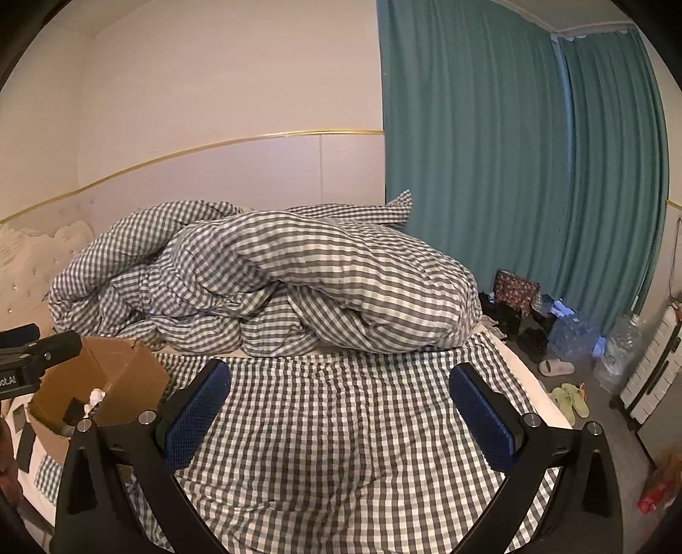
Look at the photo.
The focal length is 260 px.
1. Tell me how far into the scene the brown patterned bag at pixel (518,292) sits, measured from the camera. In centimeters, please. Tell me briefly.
Looks like 162.0 centimetres.
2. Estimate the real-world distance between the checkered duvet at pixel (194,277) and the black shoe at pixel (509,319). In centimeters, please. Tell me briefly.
approx 183.6 centimetres
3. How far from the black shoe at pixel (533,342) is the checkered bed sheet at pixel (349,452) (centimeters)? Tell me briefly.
Around 161.8 centimetres.
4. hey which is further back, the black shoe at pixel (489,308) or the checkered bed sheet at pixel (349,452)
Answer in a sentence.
It would be the black shoe.
